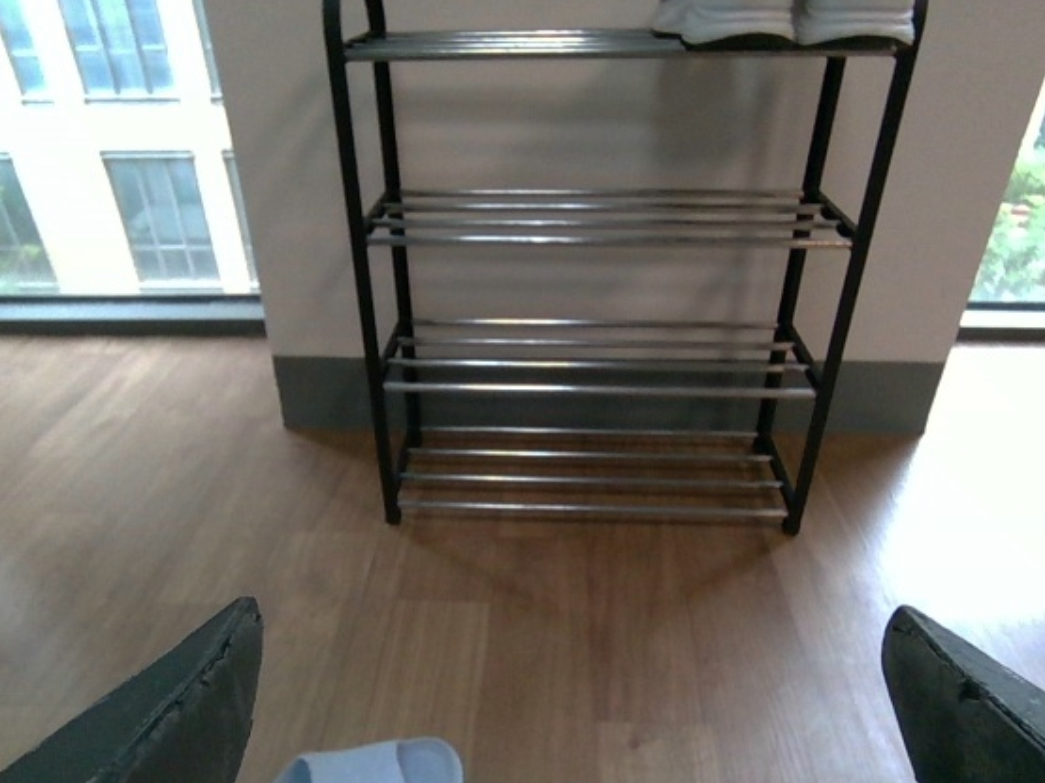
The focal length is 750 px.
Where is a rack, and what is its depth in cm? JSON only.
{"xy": [676, 471], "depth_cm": 102.5}
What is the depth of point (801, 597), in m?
0.811
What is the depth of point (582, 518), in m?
0.929
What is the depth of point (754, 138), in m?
0.886
